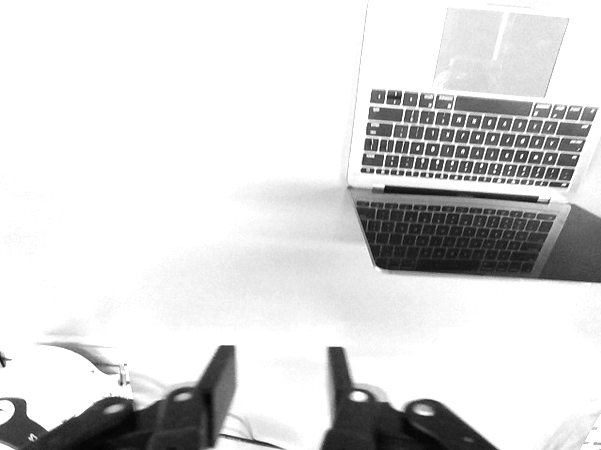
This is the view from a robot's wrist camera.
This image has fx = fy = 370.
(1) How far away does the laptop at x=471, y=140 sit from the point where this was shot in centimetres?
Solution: 44.0 cm
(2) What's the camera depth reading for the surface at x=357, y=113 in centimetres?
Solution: 42.7 cm
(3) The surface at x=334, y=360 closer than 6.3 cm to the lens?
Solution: no
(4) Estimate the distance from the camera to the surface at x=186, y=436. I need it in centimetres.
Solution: 9.0 cm
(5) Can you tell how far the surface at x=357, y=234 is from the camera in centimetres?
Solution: 49.4 cm
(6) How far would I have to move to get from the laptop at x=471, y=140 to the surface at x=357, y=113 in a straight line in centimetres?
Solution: 14.4 cm
